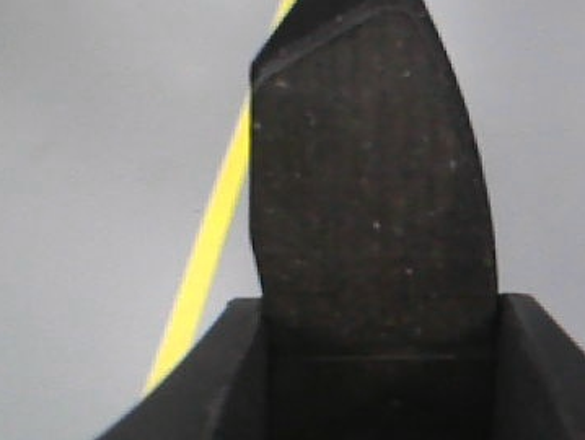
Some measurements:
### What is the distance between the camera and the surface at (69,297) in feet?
Depth: 5.4 ft.

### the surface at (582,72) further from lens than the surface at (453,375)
yes

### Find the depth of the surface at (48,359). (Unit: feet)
Its depth is about 5.0 ft.

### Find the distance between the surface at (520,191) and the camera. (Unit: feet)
The camera is 5.5 ft from the surface at (520,191).

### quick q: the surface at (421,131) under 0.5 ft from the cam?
yes

